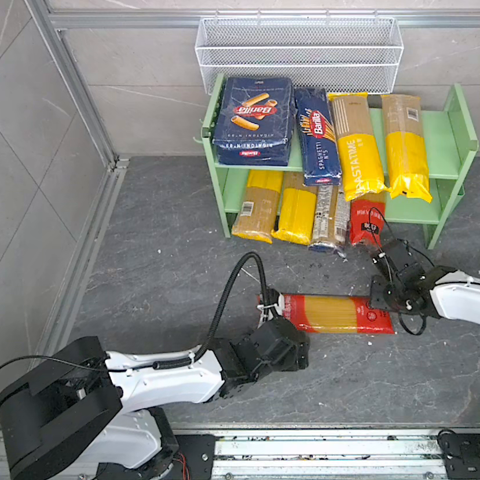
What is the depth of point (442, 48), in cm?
99.9
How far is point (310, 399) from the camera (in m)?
0.819
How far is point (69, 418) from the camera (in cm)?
42.7
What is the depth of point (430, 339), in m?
0.890
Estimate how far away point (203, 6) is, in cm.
92.1
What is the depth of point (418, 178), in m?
0.768
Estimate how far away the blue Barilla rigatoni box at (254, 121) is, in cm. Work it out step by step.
True size: about 15.4 cm
Edge pixels: (214, 121), (293, 121)
Size in pixels = 293 - 214 = 79 px
Focal length: about 420 px
Depth = focal length * true size / size in pixels = 420 * 15.4 / 79 = 81.9 cm
